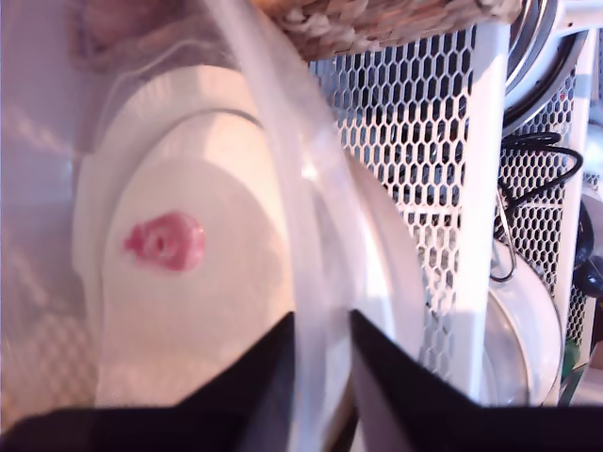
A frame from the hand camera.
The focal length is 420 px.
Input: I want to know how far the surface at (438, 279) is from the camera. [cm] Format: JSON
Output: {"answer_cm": 27}
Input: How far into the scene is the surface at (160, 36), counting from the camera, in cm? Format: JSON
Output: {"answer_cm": 25}
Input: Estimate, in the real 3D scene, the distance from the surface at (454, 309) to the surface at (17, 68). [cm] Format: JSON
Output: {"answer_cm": 37}
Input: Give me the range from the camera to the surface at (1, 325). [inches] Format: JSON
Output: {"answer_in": 13}
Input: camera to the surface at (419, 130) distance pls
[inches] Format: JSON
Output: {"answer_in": 11}
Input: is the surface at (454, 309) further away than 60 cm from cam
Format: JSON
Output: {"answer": false}
